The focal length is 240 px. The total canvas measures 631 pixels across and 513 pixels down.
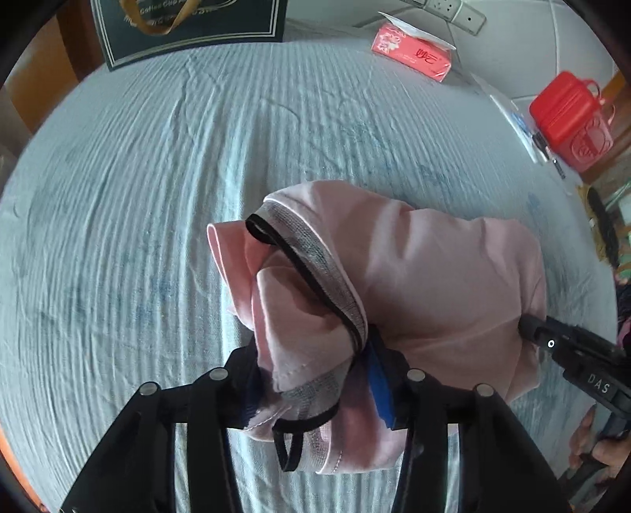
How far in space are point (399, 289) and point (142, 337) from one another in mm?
147

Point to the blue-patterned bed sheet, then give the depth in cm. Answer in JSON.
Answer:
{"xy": [158, 198], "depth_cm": 13.8}

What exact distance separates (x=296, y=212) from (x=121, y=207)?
5.24 inches

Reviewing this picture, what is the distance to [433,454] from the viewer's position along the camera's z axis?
0.131ft

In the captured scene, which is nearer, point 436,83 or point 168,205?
point 168,205

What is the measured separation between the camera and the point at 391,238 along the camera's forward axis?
12.3cm

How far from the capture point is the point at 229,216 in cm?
14.3

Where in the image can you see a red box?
[568, 119]

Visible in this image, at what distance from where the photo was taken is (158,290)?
122 mm

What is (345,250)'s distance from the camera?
11.5 centimetres

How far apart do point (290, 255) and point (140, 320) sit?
102mm

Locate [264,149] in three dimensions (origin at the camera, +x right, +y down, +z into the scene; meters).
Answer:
(-0.036, -0.084, 0.162)

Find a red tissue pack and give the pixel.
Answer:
[412,53]

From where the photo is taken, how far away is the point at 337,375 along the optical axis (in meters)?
0.083

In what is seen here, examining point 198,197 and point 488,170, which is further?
point 488,170

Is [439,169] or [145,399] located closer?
[145,399]

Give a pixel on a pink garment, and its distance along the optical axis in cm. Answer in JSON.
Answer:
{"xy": [441, 277], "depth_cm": 12.1}

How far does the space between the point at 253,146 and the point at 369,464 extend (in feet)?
0.690

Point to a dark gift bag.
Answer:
(189, 28)

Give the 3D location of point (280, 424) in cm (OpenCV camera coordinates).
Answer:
(-1.2, 6.0, 7.5)

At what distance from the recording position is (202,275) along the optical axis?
13.0cm

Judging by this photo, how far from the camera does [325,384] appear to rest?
0.263 ft
